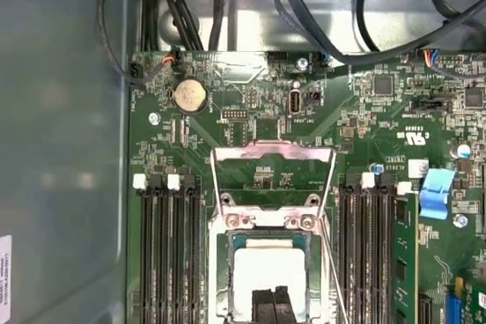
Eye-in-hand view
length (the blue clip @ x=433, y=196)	3.0 cm.
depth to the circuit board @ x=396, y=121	22.2 cm.
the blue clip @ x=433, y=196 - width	1.6 cm.
